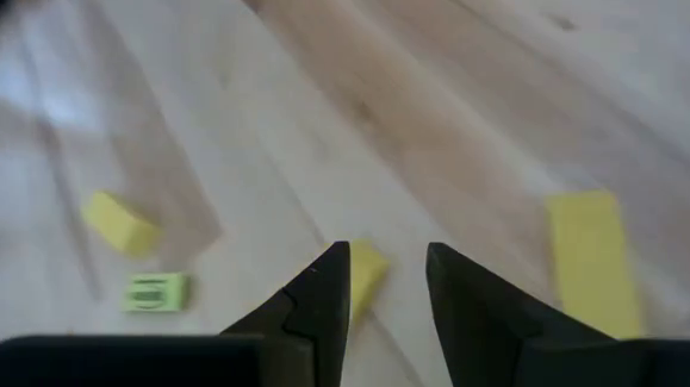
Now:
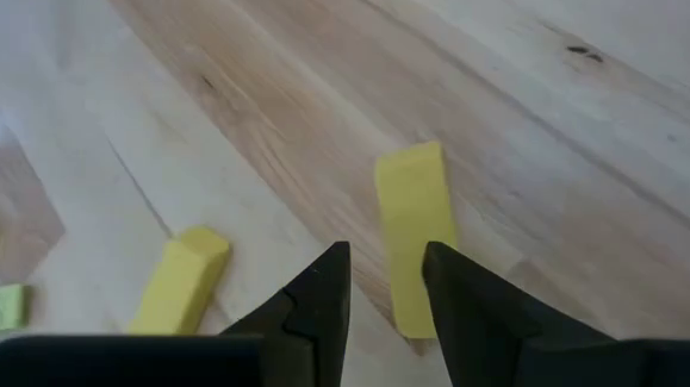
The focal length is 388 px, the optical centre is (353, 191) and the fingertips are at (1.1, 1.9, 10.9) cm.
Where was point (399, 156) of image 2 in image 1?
[569, 202]
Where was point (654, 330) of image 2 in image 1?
out of view
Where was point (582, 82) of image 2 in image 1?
out of view
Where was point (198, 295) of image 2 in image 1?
[360, 305]
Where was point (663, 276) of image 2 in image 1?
out of view
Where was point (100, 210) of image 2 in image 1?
[258, 217]
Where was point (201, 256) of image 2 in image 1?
[365, 269]
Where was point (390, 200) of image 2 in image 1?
[563, 243]
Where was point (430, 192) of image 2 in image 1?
[605, 241]
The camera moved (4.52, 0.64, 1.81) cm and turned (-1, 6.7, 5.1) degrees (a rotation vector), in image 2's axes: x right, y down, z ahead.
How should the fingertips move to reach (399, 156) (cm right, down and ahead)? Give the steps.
In image 1: (569, 202)
Lens distortion: small
Without the rotation = (569, 202) rotated by (1, -6.7, -5.1) degrees = (513, 179)
Shift in x = 513 − 399 = 114 px
Pixels from centre = 513 − 353 = 160 px
Depth = (focal length × move right − pixels from centre × move ahead) ÷ shift = (388 × 4.52 − 160 × 1.81) ÷ 114 = (1753.76 − 289.6) ÷ 114 = 1464.16 ÷ 114 = 12.8 cm
Right of the camera = (x − centre x) × depth ÷ focal length = (399 − 353) × 12.8 ÷ 388 = 1.5 cm
Down from the camera = (y − centre y) × depth ÷ focal length = (156 − 191) × 12.8 ÷ 388 = -1.2 cm
From the fingertips = (right, down, depth) − fingertips = (1.5, -1.2, 12.8) − (1.1, 1.9, 10.9) = (0.4, -3.1, 1.9) cm
Between the fingers? no
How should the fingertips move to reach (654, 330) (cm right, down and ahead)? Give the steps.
In image 1: out of view, so can't triangulate
Depth ≈ 10.0 cm
Right of the camera = (x − centre x) × depth ÷ focal length = (654 − 353) × 10.0 ÷ 388 = 7.8 cm
Down from the camera = (y − centre y) × depth ÷ focal length = (330 − 191) × 10.0 ÷ 388 = 3.6 cm
From the fingertips = (right, down, depth) − fingertips = (7.8, 3.6, 10.0) − (1.1, 1.9, 10.9) = (6.7, 1.7, -0.9) cm
Between the fingers? no
